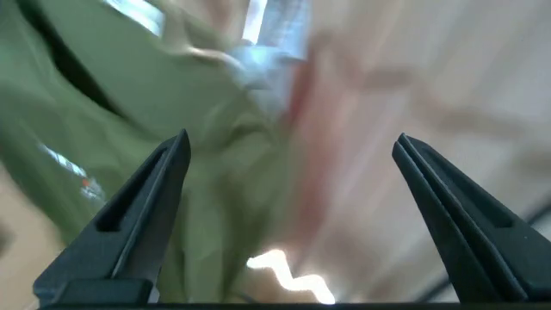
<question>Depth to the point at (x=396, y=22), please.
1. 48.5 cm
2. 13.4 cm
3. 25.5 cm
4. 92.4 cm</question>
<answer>1. 48.5 cm</answer>
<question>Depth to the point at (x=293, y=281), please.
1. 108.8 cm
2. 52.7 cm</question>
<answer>1. 108.8 cm</answer>
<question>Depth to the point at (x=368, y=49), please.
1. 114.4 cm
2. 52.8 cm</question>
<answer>2. 52.8 cm</answer>
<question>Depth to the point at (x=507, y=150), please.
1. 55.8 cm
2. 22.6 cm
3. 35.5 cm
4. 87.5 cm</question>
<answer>1. 55.8 cm</answer>
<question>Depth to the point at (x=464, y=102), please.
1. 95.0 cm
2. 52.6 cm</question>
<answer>2. 52.6 cm</answer>
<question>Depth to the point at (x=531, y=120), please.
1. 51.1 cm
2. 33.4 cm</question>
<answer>1. 51.1 cm</answer>
